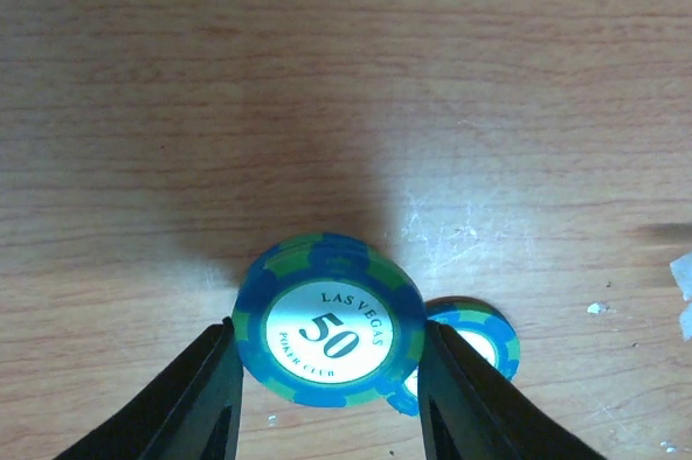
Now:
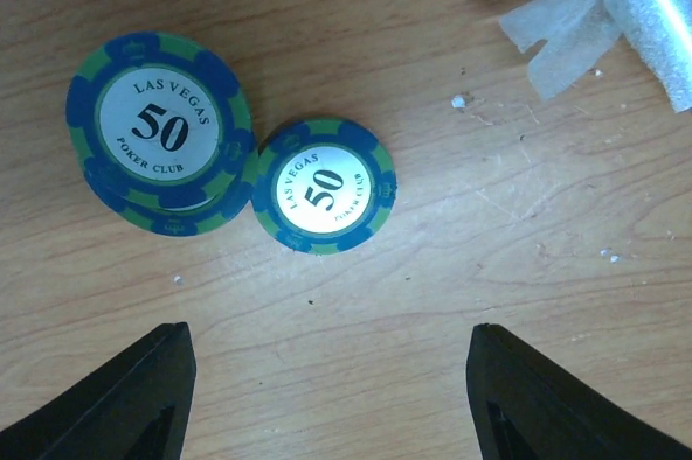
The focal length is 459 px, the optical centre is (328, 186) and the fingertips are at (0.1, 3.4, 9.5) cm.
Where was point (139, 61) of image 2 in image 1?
[338, 275]
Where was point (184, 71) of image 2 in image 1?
[378, 295]
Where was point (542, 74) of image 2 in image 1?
out of view
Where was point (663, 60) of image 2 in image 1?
out of view
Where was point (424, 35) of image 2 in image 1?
[589, 250]
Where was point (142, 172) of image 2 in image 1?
[290, 367]
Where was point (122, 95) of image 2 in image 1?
[305, 297]
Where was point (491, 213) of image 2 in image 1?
[583, 400]
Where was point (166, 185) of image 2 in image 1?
[309, 384]
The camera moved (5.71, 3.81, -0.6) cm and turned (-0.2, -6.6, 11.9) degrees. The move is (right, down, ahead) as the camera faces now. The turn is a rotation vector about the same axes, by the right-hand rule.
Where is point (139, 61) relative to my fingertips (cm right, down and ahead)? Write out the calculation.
Match in image 1: (338, 275)
Lens distortion: small
Corrected for the turn = (338, 275) rotated by (0.2, 6.6, -11.9) degrees = (409, 265)
Shift in x = 409 − 139 = 270 px
Pixels from centre = 409 − 328 = 81 px
Depth = (focal length × move right − pixels from centre × move ahead) / shift = (459 × 5.71 − 81 × (-0.6)) / 270 = (2620.89 − (-48.6)) / 270 = 2669.49 / 270 = 9.9 cm
Right of the camera = (x − centre x) × depth / focal length = (139 − 328) × 9.9 / 459 = -4.1 cm
Down from the camera = (y − centre y) × depth / focal length = (61 − 186) × 9.9 / 459 = -2.7 cm
From the fingertips = (right, down, depth) − fingertips = (-4.1, -2.7, 9.9) − (0.1, 3.4, 9.5) = (-4.2, -6.1, 0.4) cm
Would the fingertips close on that exact spot? no
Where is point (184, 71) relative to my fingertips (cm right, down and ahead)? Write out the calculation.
Match in image 1: (378, 295)
Lens distortion: small
Corrected for the turn = (378, 295) rotated by (0.2, 6.6, -11.9) degrees = (454, 277)
Shift in x = 454 − 184 = 270 px
Pixels from centre = 454 − 328 = 126 px
Depth = (focal length × move right − pixels from centre × move ahead) / shift = (459 × 5.71 − 126 × (-0.6)) / 270 = (2620.89 − (-75.6)) / 270 = 2696.49 / 270 = 10.0 cm
Right of the camera = (x − centre x) × depth / focal length = (184 − 328) × 10.0 / 459 = -3.1 cm
Down from the camera = (y − centre y) × depth / focal length = (71 − 186) × 10.0 / 459 = -2.5 cm
From the fingertips = (right, down, depth) − fingertips = (-3.1, -2.5, 10.0) − (0.1, 3.4, 9.5) = (-3.2, -5.9, 0.5) cm
Would the fingertips close on that exact spot? no
